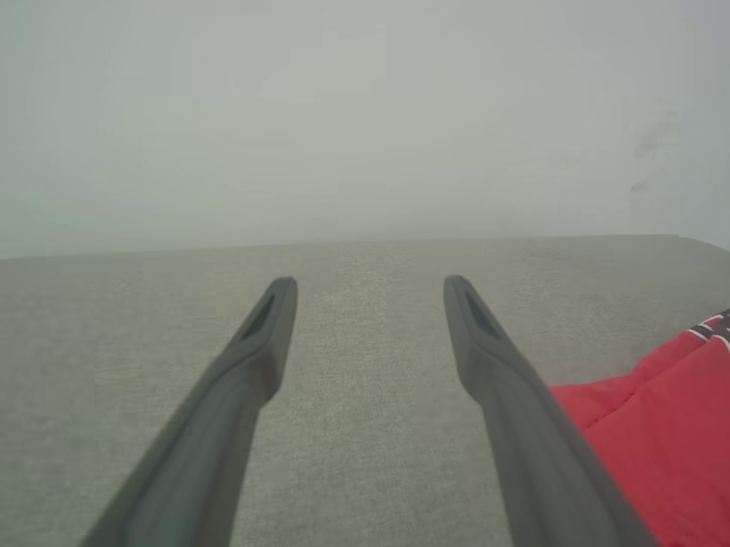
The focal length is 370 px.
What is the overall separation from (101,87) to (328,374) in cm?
48.7

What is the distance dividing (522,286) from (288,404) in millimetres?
255

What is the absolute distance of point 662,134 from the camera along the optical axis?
2.204ft

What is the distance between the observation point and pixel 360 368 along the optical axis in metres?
0.26

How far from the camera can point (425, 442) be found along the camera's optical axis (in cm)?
21.7

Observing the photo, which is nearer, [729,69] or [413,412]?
[413,412]

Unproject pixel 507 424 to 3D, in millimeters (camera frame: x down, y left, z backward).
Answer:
(27, -25, -66)

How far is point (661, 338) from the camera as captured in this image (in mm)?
306

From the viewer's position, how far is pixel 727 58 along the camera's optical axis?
0.61m

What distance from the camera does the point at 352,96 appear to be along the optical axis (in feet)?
1.75

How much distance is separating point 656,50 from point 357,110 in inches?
20.89

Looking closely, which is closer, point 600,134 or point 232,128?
point 232,128

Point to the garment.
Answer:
[720,425]

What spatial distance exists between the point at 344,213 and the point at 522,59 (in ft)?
1.21

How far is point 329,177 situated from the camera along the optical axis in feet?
1.93

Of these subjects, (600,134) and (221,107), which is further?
(600,134)

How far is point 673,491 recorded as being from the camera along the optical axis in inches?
7.54

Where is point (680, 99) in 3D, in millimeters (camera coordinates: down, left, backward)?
(-327, -595, -639)
